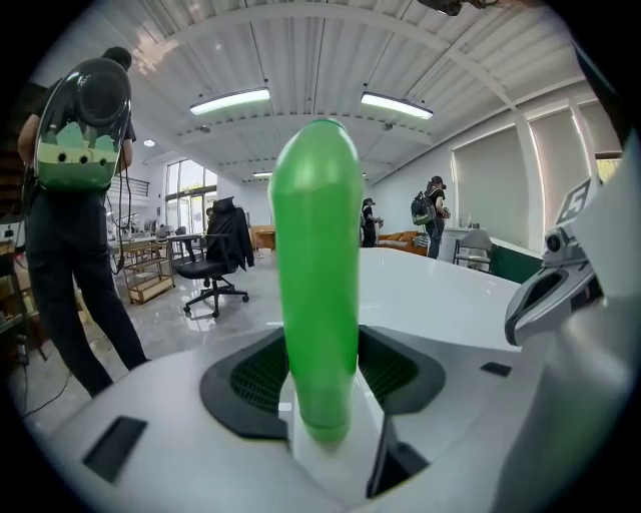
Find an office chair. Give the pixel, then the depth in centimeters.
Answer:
(216, 271), 118.1 centimeters

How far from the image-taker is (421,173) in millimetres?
3356

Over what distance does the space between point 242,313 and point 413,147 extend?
15.983 feet

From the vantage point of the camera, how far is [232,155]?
330.9cm

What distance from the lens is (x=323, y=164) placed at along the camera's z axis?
61mm

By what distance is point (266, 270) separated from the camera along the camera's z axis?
2662mm

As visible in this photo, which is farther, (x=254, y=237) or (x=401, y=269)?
(x=254, y=237)

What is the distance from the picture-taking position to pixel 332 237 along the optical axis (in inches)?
2.56

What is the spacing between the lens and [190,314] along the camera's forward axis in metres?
1.122

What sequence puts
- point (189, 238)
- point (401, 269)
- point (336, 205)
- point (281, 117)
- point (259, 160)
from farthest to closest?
point (259, 160), point (281, 117), point (189, 238), point (401, 269), point (336, 205)

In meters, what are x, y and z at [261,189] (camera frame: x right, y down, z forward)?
(-2.141, -2.330, 4.912)

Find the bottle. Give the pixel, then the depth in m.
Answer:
(318,281), 0.066 m

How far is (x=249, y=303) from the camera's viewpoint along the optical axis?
1443 millimetres

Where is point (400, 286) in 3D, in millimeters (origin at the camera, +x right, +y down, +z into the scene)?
(560, 221, 1009)

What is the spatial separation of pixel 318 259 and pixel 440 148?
4492mm

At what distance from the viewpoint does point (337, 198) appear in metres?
0.063

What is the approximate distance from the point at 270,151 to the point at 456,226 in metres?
4.785

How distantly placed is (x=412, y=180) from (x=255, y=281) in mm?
4672

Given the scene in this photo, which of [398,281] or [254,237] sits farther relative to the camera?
[254,237]
